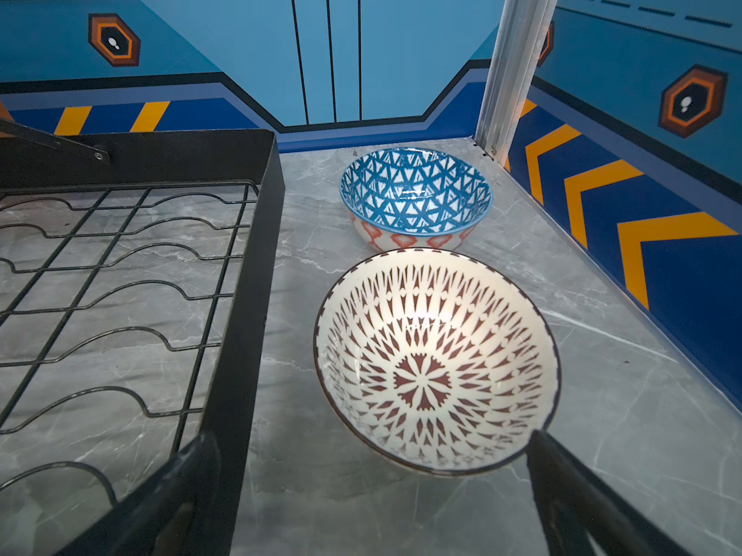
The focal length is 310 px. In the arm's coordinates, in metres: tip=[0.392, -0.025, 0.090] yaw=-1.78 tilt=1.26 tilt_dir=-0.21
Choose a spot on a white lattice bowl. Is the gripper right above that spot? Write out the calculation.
White lattice bowl: at (436, 356)
Going straight down, the gripper lands at: (367, 509)
Offset right in the image ≈ 0.042 m
Offset up in the image ≈ 0.071 m
Image right, in the arm's axes = (cos(yaw), sin(yaw)) = (cos(-1.78), sin(-1.78)) = (-0.208, -0.978)
Image up, in the arm's axes = (-sin(yaw), cos(yaw)) = (0.978, -0.208)
Move = offset right * image right + offset up * image up = 0.042 * (-0.208, -0.978) + 0.071 * (0.978, -0.208) = (0.061, -0.056) m
Target = tip + move = (0.392, -0.025) + (0.061, -0.056) = (0.453, -0.081) m
Distance to move = sqrt(0.061^2 + (-0.056)^2) = 0.083 m
Lined up (within 0.02 m)? 0.083 >= 0.02, so no
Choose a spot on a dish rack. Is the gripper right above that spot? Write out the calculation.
Dish rack: at (118, 281)
Going straight down, the gripper lands at: (367, 509)
Offset right in the image ≈ -0.194 m
Offset up in the image ≈ 0.137 m
Image right, in the arm's axes = (cos(yaw), sin(yaw)) = (cos(-1.78), sin(-1.78)) = (-0.208, -0.978)
Image up, in the arm's axes = (-sin(yaw), cos(yaw)) = (0.978, -0.208)
Move = offset right * image right + offset up * image up = -0.194 * (-0.208, -0.978) + 0.137 * (0.978, -0.208) = (0.174, 0.161) m
Target = tip + move = (0.392, -0.025) + (0.174, 0.161) = (0.566, 0.136) m
Distance to move = sqrt(0.174^2 + 0.161^2) = 0.237 m
Lined up (within 0.02 m)? 0.237 >= 0.02, so no
